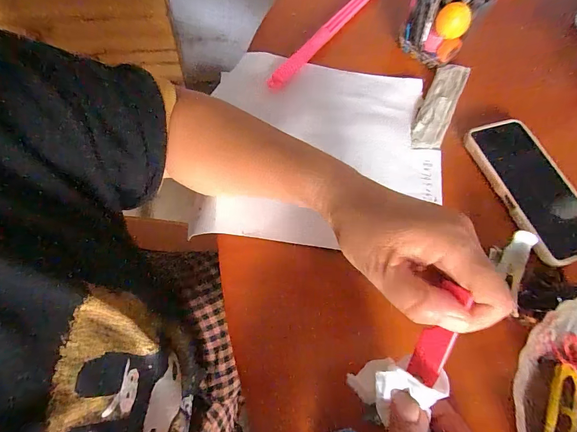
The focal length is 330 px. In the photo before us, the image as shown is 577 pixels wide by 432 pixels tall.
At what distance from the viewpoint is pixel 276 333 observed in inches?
12.75

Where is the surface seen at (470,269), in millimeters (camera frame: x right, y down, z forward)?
(96, 28, 175)

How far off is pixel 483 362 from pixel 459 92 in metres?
0.315

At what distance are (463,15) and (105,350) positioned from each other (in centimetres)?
48.6

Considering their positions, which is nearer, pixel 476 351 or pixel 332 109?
pixel 476 351

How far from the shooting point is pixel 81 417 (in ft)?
0.739

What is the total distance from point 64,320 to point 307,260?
20.4 centimetres

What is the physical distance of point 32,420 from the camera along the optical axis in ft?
0.667

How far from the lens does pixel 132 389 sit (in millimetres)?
281

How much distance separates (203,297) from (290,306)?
0.662 ft

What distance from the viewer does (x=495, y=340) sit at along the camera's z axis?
297 mm

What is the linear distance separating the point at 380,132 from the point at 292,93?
118mm

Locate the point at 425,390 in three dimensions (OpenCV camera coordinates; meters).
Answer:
(0.078, 0.099, 0.188)

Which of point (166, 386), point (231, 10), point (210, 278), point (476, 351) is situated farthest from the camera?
point (231, 10)

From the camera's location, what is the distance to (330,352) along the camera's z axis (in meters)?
0.310

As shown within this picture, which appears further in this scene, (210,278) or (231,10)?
(231,10)

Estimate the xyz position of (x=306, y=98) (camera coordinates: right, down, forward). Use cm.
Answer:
(2.2, -14.4, 40.7)

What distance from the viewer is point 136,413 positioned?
286 millimetres

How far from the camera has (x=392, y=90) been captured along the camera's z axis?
423 millimetres

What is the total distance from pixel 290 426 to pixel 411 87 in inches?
15.81

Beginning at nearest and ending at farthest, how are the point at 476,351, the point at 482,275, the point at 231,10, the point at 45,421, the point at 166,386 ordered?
the point at 482,275
the point at 45,421
the point at 476,351
the point at 166,386
the point at 231,10

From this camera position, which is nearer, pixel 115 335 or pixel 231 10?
pixel 115 335

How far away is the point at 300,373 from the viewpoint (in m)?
0.305
